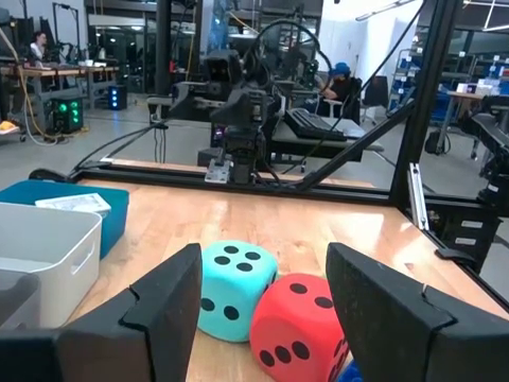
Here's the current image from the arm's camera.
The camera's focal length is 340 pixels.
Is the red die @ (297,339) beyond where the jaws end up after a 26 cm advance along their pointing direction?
no
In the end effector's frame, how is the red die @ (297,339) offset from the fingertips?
right 4.6 cm / down 15.9 cm / forward 13.5 cm
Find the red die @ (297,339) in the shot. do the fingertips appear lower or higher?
higher
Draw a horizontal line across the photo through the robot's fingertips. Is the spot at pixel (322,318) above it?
no
